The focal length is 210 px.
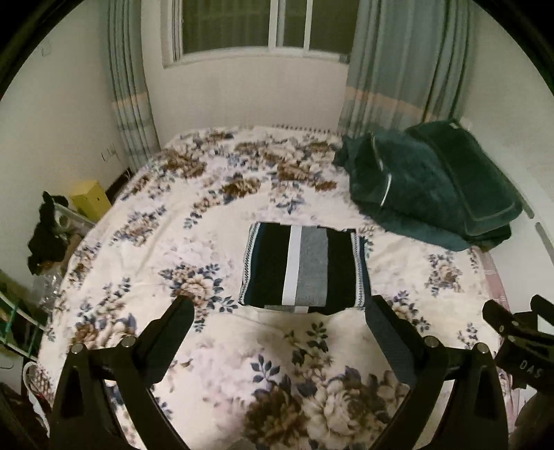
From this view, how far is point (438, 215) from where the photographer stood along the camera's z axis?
0.600 meters

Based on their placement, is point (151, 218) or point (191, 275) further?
point (151, 218)

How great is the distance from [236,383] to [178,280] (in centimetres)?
29.2

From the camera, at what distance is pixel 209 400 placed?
0.316 m

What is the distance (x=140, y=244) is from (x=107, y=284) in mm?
167

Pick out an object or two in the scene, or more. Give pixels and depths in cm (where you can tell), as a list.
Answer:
- curtain [402,62]
- bed [146,243]: 56.2 cm

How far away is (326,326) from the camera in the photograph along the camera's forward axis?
45.2 cm

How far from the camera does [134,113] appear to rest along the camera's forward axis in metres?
1.133

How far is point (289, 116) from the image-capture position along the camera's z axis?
1269 millimetres

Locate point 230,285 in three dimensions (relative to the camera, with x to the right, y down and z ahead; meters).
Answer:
(-0.119, 0.130, 0.505)

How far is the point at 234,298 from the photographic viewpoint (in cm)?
48.2

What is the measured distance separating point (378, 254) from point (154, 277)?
653 millimetres

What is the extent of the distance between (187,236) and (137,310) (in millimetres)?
267

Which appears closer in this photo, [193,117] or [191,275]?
[191,275]

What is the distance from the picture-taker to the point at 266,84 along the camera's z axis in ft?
3.693

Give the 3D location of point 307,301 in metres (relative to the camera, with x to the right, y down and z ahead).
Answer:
(0.066, 0.155, 0.454)

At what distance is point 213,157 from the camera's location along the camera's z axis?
88.3 centimetres

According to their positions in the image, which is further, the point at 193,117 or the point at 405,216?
the point at 193,117
